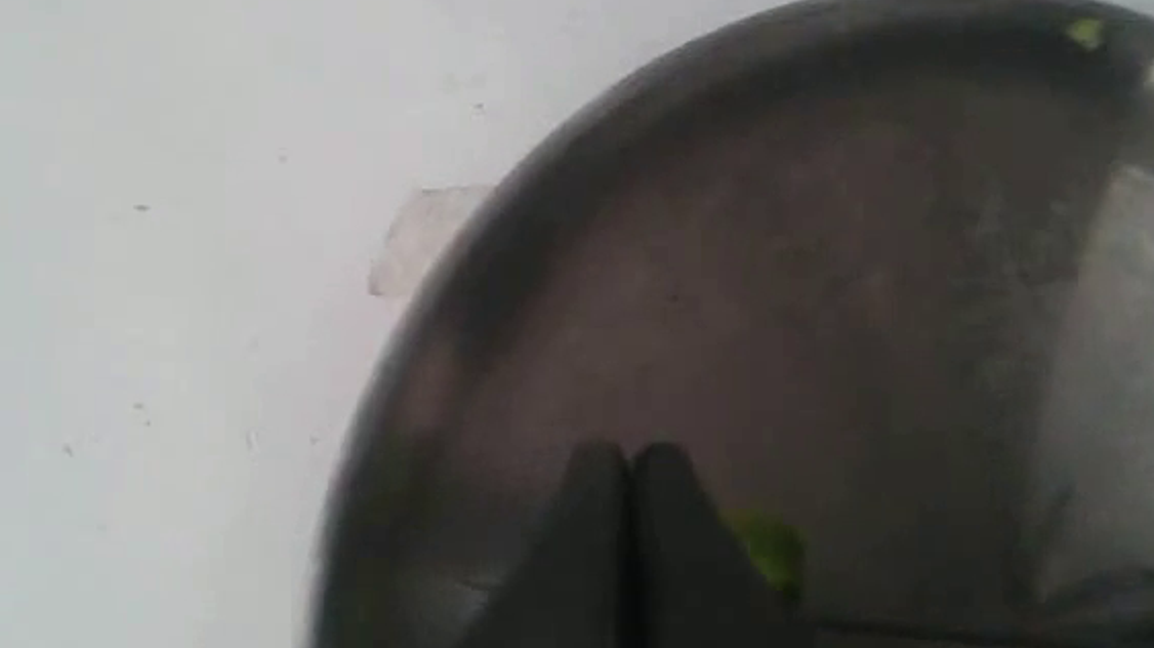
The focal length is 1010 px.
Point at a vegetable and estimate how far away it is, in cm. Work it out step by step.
Pixel: (777, 554)
Opposite edges: (753, 513), (803, 588)
Size in the image = √((803 - 753)² + (588 - 513)²) = 90 px
True size ≈ 1.6 cm
Depth = focal length · true size / size in the image = 1010 · 1.6 / 90 = 18.0 cm
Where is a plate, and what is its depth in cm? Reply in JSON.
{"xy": [825, 277], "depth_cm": 20.8}
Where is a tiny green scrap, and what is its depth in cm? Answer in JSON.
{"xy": [1083, 35], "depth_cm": 22.1}
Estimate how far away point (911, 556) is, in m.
0.195
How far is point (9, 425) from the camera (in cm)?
18.0
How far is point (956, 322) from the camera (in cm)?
21.1
